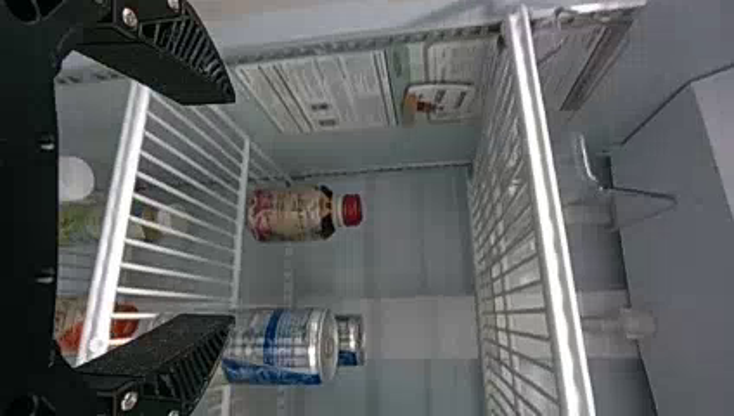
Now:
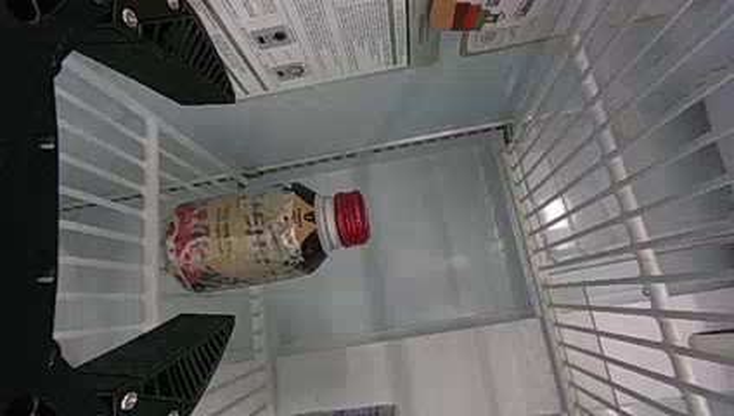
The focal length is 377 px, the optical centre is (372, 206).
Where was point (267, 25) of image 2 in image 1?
[318, 101]
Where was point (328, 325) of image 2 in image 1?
[333, 284]
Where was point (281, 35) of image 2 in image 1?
[324, 106]
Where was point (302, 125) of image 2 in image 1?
[332, 150]
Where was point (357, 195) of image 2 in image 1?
[356, 196]
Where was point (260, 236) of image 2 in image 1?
[300, 212]
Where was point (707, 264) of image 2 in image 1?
[595, 274]
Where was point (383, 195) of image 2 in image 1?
[382, 201]
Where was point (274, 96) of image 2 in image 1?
[318, 134]
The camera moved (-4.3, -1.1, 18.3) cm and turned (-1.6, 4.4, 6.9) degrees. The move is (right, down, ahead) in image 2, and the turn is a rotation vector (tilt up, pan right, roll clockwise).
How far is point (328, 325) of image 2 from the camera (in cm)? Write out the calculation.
Same point in image 1: (333, 284)
Lens distortion: small
Corrected for the turn = (333, 284) rotated by (1.6, -4.4, -6.9) degrees = (313, 280)
Shift in y = 280 − 325 = -45 px
Pixels from centre = 280 − 206 = 74 px
Depth = (focal length × move down − pixels from centre × move ahead) ÷ shift = (377 × (-1.1) − 74 × 18.3) ÷ (-45) = (-414.7 − 1354.2) ÷ (-45) = -1768.9 ÷ (-45) = 39.3 cm
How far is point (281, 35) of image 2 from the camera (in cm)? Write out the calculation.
Same point in image 1: (324, 106)
Lens distortion: small
Corrected for the turn = (324, 106) rotated by (1.6, -4.4, -6.9) degrees = (281, 102)
Shift in y = 102 − 35 = 67 px
Pixels from centre = 102 − 206 = -104 px
Depth = (focal length × move down − pixels from centre × move ahead) ÷ shift = (377 × (-1.1) − (-104) × 18.3) ÷ 67 = (-414.7 − (-1903.2)) ÷ 67 = 1488.5 ÷ 67 = 22.2 cm
